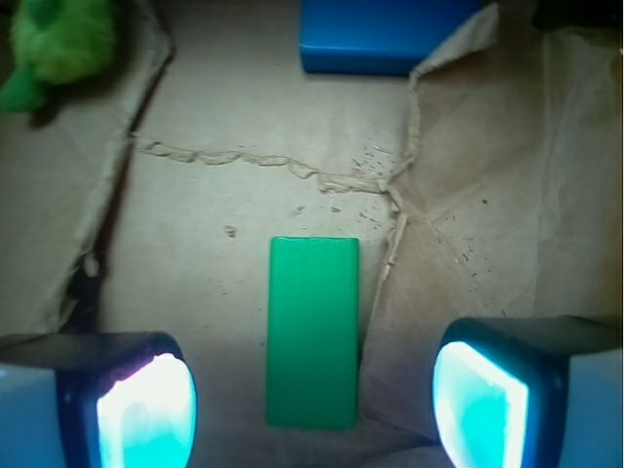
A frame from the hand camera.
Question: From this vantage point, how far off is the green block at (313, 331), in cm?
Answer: 10.2 cm.

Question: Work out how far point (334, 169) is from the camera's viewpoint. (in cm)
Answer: 11.5 cm.

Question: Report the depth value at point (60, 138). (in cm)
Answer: 12.3 cm.

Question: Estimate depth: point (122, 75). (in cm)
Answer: 12.3 cm.

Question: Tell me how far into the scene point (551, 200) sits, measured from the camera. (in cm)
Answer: 10.4 cm.

